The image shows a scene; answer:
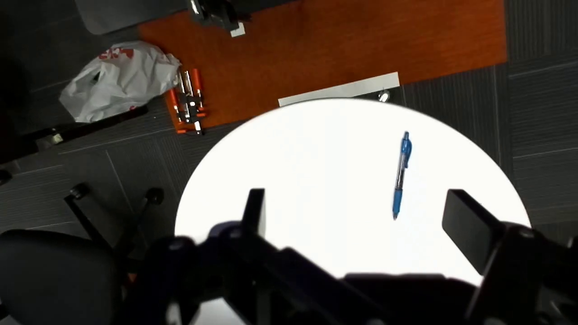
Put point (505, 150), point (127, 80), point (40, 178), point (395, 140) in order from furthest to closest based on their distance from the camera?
point (40, 178), point (505, 150), point (127, 80), point (395, 140)

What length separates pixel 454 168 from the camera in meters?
0.49

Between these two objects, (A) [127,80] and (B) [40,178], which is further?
(B) [40,178]

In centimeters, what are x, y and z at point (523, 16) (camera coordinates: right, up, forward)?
(72.8, 46.5, 104.0)

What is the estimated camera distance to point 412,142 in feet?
1.60

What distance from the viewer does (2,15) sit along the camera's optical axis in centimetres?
132.8

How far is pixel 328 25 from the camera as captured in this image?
3.666ft

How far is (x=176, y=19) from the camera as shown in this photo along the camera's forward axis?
118.7cm

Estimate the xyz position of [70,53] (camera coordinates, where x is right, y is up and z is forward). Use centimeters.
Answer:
(-88.9, 44.5, 133.9)

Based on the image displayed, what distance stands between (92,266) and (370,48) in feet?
3.91

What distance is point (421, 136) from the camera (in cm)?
48.2

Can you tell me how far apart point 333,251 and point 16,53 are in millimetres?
1578

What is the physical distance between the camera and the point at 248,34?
45.94 inches

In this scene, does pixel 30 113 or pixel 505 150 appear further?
pixel 30 113

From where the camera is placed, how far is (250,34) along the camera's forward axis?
1.17 metres

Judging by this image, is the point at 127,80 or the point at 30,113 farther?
the point at 30,113

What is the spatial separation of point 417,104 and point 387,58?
7.67 inches

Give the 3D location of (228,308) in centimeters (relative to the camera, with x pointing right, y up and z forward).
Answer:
(-11.6, -26.7, 61.1)

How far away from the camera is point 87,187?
5.059 feet

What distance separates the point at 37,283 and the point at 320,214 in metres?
1.19

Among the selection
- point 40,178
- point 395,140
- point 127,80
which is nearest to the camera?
point 395,140

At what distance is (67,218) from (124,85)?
36.37 inches

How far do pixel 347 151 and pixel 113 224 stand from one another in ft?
4.83
